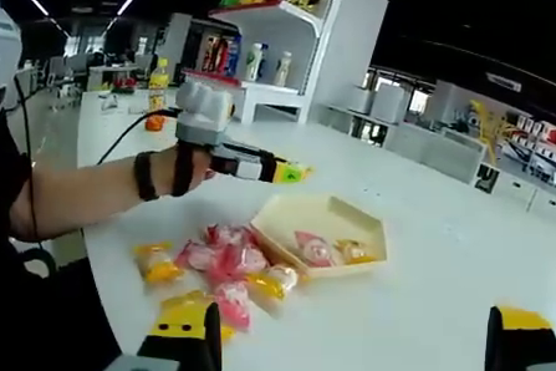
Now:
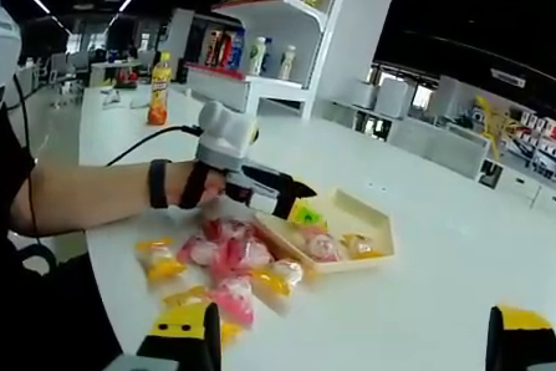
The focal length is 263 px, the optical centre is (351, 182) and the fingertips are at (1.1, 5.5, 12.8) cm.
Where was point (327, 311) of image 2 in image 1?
[322, 315]
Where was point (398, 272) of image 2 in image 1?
[393, 277]
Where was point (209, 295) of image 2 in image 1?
[207, 298]
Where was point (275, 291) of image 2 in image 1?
[270, 296]
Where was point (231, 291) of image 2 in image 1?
[228, 296]
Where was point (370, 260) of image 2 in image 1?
[363, 265]
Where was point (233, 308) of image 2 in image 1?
[229, 312]
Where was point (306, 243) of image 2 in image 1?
[300, 248]
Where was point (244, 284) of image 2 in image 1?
[240, 289]
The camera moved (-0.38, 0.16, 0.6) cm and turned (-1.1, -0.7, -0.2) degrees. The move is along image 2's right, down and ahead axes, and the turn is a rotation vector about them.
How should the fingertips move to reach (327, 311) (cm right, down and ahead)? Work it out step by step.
Same point in image 1: (322, 315)
Lens distortion: too large to triangulate
Depth by eye ≈ 25.7 cm
Right of the camera ≈ -2.6 cm
Down from the camera ≈ 13.9 cm
Offset = (right, down, depth) - fingertips = (-2.6, 13.9, 25.7) - (1.1, 5.5, 12.8) = (-3.7, 8.4, 12.9) cm
If I closed now, would that point be between the fingertips? no
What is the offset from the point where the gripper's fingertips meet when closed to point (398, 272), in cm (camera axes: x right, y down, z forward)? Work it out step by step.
Same point in image 1: (393, 277)
Lens distortion: small
With the camera's turn undone = (393, 277) rotated by (1.1, 0.7, 0.2) degrees = (396, 272)
Shift in x = 396 - 398 = -2 px, too small to triangulate
Depth by eye ≈ 35.5 cm
Right of the camera ≈ 6.6 cm
Down from the camera ≈ 12.7 cm
Offset = (right, down, depth) - fingertips = (6.6, 12.7, 35.5) - (1.1, 5.5, 12.8) = (5.5, 7.2, 22.7) cm
If I closed now, would that point be between the fingertips? no
